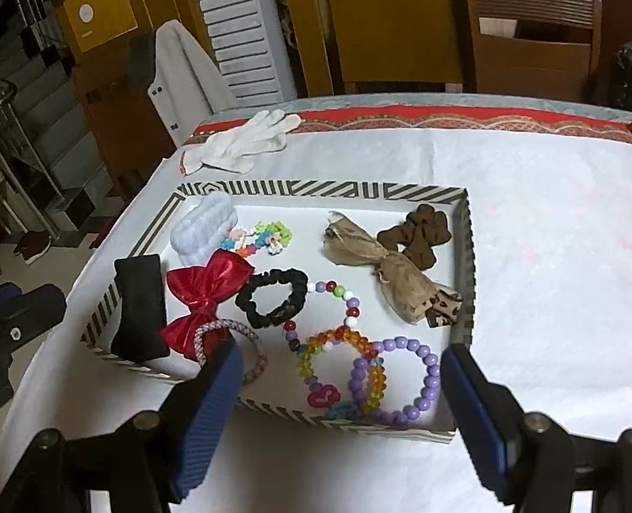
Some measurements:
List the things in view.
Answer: There are beaded bracelets, scrunchies, a red bow, a folded black item, a fluffy pale band, a shallow box, white gloves and a grey garment.
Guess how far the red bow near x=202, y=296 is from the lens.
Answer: About 317 millimeters.
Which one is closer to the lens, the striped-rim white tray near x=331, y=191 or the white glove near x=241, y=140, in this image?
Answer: The striped-rim white tray sits closer.
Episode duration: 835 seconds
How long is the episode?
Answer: 835 seconds
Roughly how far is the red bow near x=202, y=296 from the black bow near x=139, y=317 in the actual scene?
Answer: My estimate is 62 millimeters.
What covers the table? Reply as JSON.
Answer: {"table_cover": "white cloth"}
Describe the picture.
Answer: A shallow box of hair accessories and beaded bracelets sits on a covered table, with black gripper fingers in the foreground.
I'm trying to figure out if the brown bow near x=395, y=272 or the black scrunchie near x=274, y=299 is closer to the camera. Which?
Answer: The brown bow is the nearer one.
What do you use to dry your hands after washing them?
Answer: A towel
